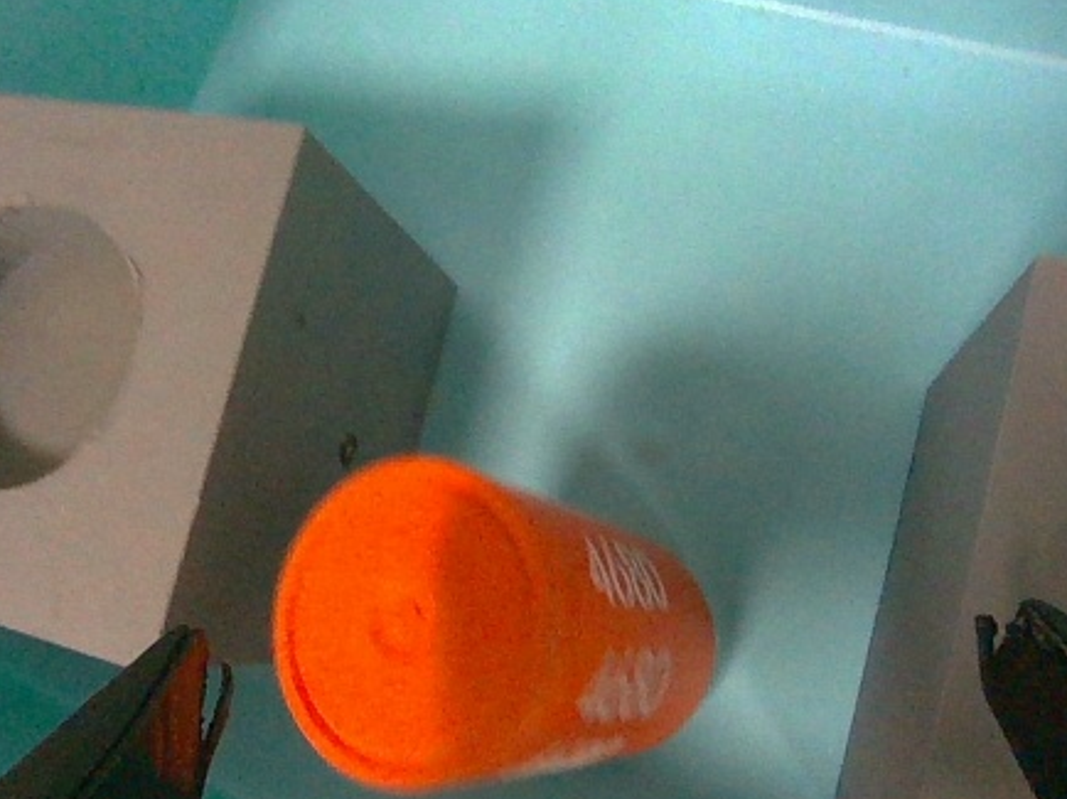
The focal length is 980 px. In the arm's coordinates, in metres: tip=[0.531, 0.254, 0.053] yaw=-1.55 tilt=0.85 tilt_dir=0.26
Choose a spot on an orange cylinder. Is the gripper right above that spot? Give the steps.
Orange cylinder: pixel (483, 628)
Going straight down, the gripper lands at: (571, 639)
Offset right in the picture ≈ -0.009 m
Offset up in the picture ≈ 0.001 m
Picture right, in the arm's axes = (cos(yaw), sin(yaw)) = (cos(-1.55), sin(-1.55)) = (0.021, -1.000)
Picture up, in the arm's axes = (-sin(yaw), cos(yaw)) = (1.000, 0.021)
Move = offset right × picture right + offset up × picture up = -0.009 × (0.021, -1.000) + 0.001 × (1.000, 0.021) = (0.001, 0.009) m
Target = tip + move = (0.531, 0.254) + (0.001, 0.009) = (0.532, 0.263) m
Length of the move = √(0.001² + 0.009²) = 0.009 m
Lined up (within 0.02 m)? 0.009 < 0.02, so yes
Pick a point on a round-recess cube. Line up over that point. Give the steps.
Round-recess cube: pixel (67, 379)
Going straight down, the gripper lands at: (571, 639)
Offset right in the picture ≈ -0.097 m
Offset up in the picture ≈ 0.048 m
Picture right, in the arm's axes = (cos(yaw), sin(yaw)) = (cos(-1.55), sin(-1.55)) = (0.021, -1.000)
Picture up, in the arm's axes = (-sin(yaw), cos(yaw)) = (1.000, 0.021)
Move = offset right × picture right + offset up × picture up = -0.097 × (0.021, -1.000) + 0.048 × (1.000, 0.021) = (0.046, 0.098) m
Target = tip + move = (0.531, 0.254) + (0.046, 0.098) = (0.577, 0.352) m
Length of the move = √(0.046² + 0.098²) = 0.108 m
Already lined up (within 0.02 m)? 0.108 ≥ 0.02, so no
